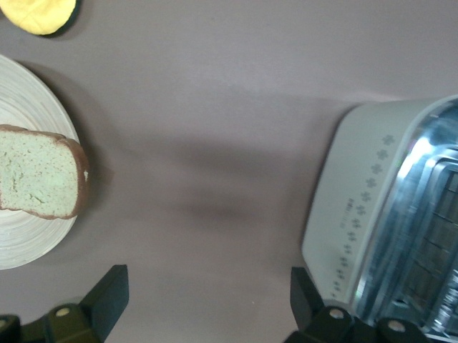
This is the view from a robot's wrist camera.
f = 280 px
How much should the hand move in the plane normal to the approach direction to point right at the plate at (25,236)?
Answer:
left by 28.4 cm / down by 5.9 cm
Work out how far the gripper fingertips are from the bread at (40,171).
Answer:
30.1 cm
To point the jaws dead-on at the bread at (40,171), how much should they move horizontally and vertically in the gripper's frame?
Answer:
left by 22.9 cm / up by 3.9 cm
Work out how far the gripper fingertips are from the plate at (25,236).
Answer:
37.1 cm
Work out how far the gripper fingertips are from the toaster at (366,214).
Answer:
14.8 cm
